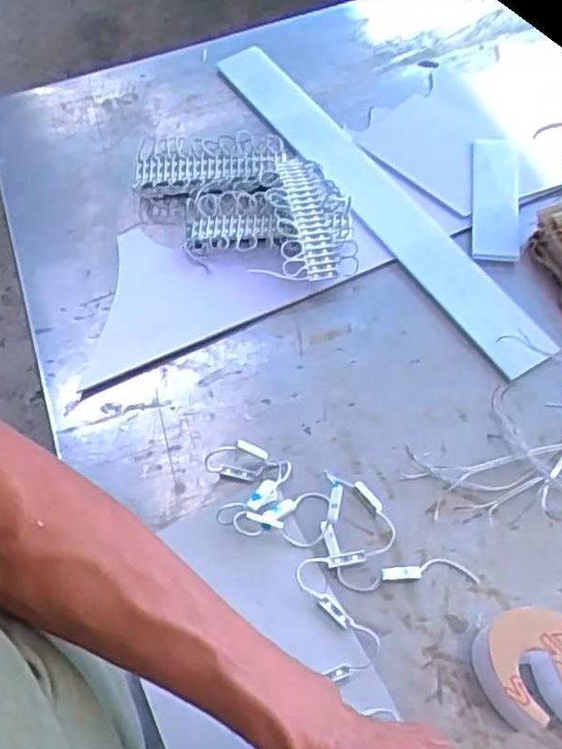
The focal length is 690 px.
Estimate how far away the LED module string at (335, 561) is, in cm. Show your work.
Edges: (205, 460), (478, 584)
Real span ≈ 20.6 cm
Span in the image = √((478 − 205)² + (584 − 460)²) = 300 px
Depth = focal length × real span ÷ span in the image = 690 × 20.6 ÷ 300 = 47.4 cm
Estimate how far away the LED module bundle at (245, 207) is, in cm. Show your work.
Edges: (135, 172), (352, 226)
Real span ≈ 20.1 cm
Span in the image = √((352 − 135)² + (226 − 172)²) = 224 px
Depth = focal length × real span ÷ span in the image = 690 × 20.1 ÷ 224 = 61.9 cm
